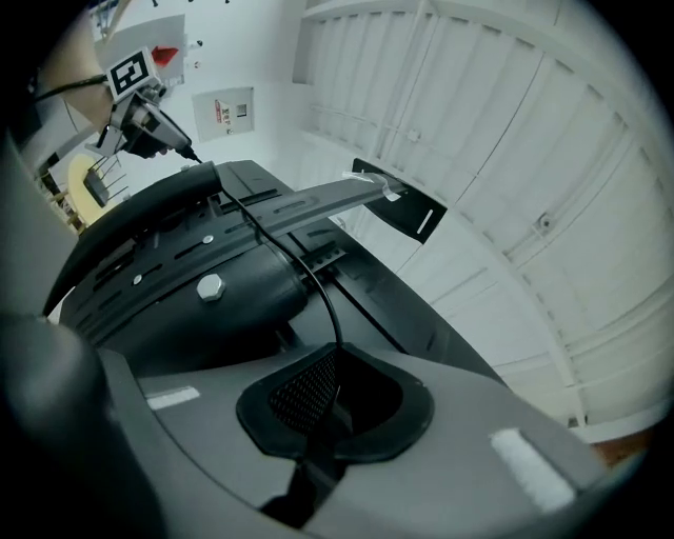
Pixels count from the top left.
Operator: From where the camera sits, does pixel (300, 157) lie nearer than pixel (425, 208)? (yes/no)
Robot: No.
Operator: Can you see whether pixel (246, 142) or pixel (295, 198) is farther from the camera?
Robot: It would be pixel (246, 142).
Operator: Could you check which is nearer to the camera, pixel (376, 158) or pixel (338, 296)?
Robot: Pixel (338, 296) is closest.
